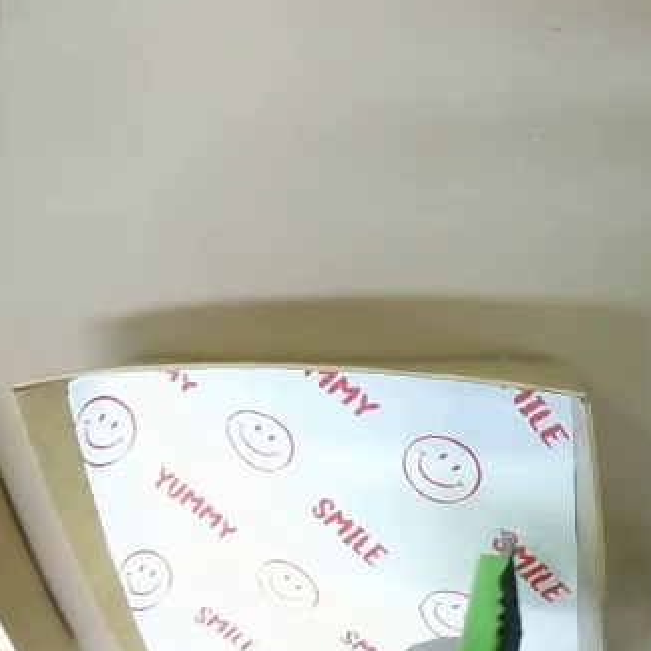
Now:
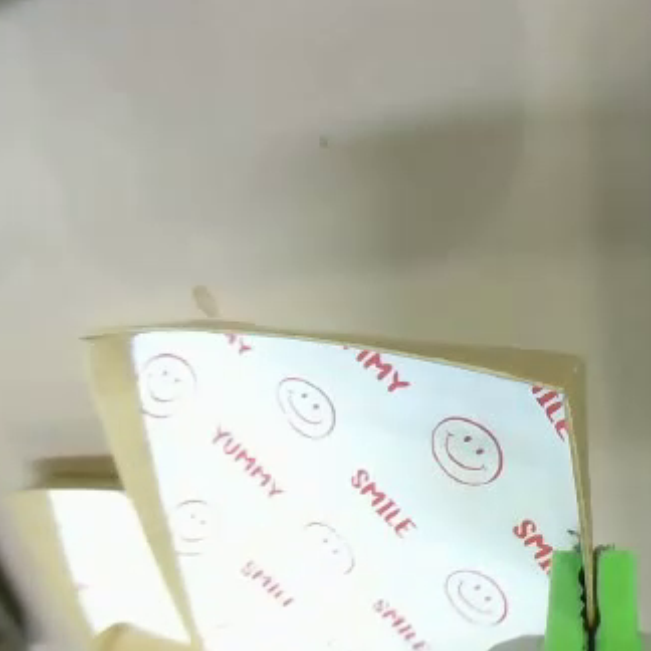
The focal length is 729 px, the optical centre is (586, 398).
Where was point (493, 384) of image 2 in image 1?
moved
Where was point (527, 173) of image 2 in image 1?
out of view
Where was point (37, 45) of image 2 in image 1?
out of view
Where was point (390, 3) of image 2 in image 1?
out of view
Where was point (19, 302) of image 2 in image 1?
out of view
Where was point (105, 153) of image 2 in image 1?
out of view
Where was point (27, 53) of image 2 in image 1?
out of view
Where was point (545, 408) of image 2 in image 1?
moved
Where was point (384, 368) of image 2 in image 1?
moved
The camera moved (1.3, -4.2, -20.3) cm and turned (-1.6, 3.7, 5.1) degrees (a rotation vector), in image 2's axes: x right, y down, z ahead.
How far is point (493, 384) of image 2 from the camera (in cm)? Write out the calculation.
Same point in image 1: it moved, so can't triangulate
Depth: about 13.2 cm
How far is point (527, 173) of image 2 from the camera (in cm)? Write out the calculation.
Same point in image 1: out of view, so can't triangulate
Depth: about 27.6 cm
